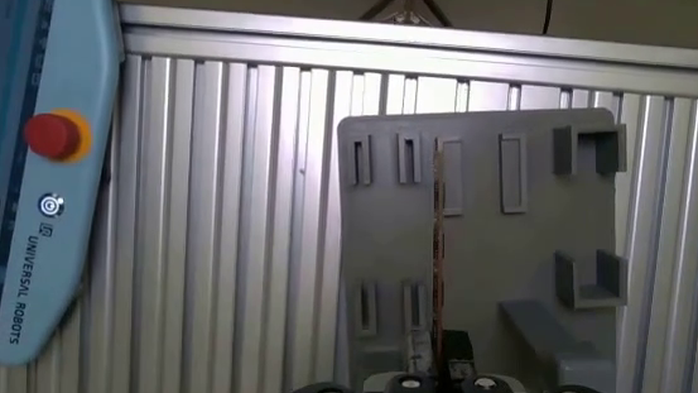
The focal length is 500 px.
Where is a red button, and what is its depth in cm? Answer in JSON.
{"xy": [49, 134], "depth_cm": 31.9}
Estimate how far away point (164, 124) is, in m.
0.370
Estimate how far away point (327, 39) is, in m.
0.372
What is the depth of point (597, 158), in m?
0.369
